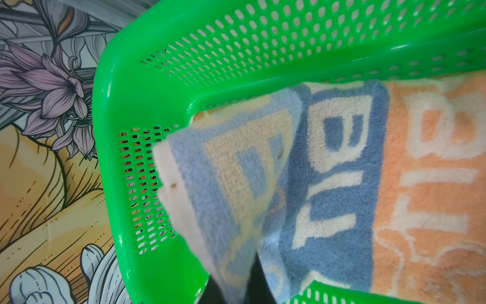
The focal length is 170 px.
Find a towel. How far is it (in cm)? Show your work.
Pixel: (335, 178)
Edges: (319, 83), (320, 282)
Size in the image = sqrt((320 - 319)^2 + (282 - 83)^2) = 199 px
Actual size ≈ 12.2 cm
Distance = focal length * actual size / size in the image = 170 * 12.2 / 199 = 10.4 cm
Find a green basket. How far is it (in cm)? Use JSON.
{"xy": [201, 54], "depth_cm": 13.9}
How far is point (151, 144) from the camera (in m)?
0.202
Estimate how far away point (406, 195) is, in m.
0.101
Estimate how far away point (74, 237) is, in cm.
19.7
